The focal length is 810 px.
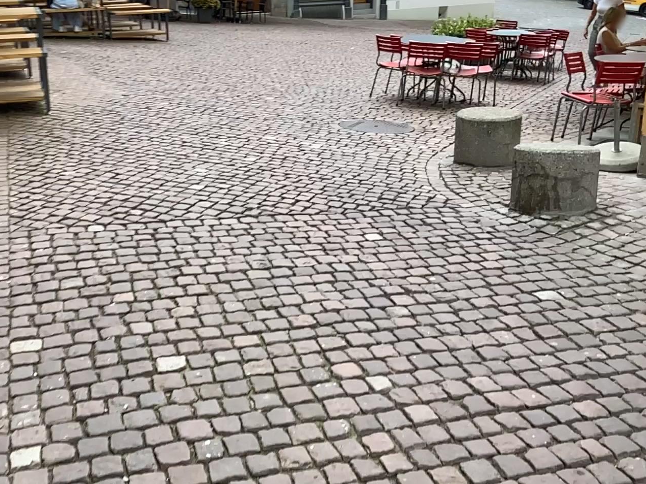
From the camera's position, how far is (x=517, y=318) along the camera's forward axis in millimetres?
3490

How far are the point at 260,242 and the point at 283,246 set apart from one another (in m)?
0.13

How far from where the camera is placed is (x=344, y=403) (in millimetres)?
2780

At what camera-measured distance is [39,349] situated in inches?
121

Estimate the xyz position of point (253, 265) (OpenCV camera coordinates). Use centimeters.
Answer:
(-34, 11, 395)

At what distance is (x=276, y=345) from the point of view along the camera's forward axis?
3162 mm

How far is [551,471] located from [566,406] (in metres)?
0.40

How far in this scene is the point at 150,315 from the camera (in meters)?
3.38

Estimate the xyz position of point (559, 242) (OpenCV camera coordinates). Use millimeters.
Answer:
(1281, 1, 4514)

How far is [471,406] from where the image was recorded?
9.13 ft

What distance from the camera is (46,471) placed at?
2.36 meters

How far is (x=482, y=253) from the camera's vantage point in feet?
14.0

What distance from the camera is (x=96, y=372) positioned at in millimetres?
2919

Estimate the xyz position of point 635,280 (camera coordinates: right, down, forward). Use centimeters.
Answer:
(148, 18, 396)
